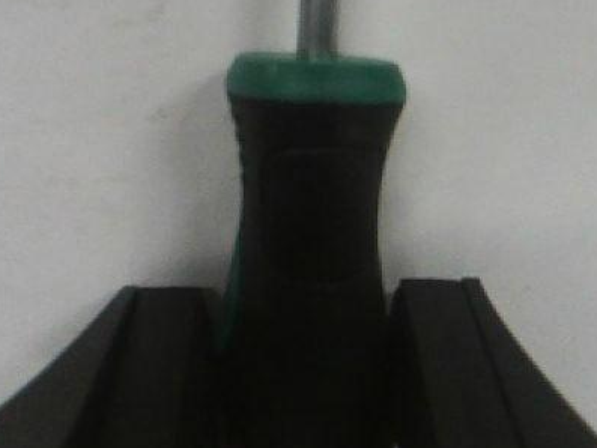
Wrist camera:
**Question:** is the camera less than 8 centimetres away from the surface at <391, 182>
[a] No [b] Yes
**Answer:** a

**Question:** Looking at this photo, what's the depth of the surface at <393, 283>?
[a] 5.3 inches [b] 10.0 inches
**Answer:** a

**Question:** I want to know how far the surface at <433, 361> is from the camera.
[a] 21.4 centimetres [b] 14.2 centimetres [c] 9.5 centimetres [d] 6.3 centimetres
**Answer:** c

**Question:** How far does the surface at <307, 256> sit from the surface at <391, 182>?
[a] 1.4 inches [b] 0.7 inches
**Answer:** a

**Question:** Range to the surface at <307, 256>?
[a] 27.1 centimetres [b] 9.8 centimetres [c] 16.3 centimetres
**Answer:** b

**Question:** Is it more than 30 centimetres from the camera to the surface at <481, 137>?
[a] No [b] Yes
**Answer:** a

